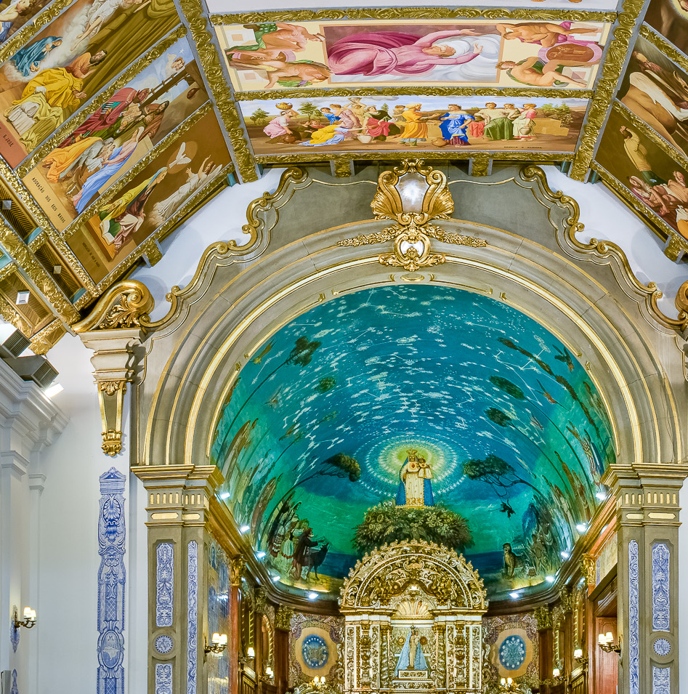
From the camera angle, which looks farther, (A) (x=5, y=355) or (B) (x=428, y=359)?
(B) (x=428, y=359)

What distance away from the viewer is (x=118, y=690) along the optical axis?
23.5 metres

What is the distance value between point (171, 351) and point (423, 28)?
6.75 meters

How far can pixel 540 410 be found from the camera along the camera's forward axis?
30.6 m

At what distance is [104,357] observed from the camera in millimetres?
24327

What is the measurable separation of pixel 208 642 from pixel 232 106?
27.3ft

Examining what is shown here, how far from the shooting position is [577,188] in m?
24.7

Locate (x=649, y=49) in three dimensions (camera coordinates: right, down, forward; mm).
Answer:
(3861, -3748, 19992)

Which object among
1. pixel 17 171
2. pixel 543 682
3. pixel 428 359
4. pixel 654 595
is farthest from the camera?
pixel 543 682

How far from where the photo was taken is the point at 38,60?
17.9 metres

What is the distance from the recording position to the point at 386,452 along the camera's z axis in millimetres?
38592

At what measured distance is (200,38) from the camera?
20.1m

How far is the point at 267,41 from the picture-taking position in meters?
20.7

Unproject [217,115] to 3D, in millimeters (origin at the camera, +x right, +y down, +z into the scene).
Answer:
(-1764, -3238, 22463)

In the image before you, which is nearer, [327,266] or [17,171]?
[17,171]

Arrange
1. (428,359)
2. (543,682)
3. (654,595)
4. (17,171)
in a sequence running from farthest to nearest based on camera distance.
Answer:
(543,682) > (428,359) > (654,595) > (17,171)

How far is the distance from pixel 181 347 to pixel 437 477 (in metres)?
15.7

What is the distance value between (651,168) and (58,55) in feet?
29.4

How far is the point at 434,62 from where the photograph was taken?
21.7 metres

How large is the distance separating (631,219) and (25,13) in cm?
1087

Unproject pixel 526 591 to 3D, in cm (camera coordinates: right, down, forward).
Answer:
(453, 608, 3876)

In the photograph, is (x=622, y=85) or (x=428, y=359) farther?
(x=428, y=359)

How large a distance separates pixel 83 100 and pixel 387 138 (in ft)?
20.2
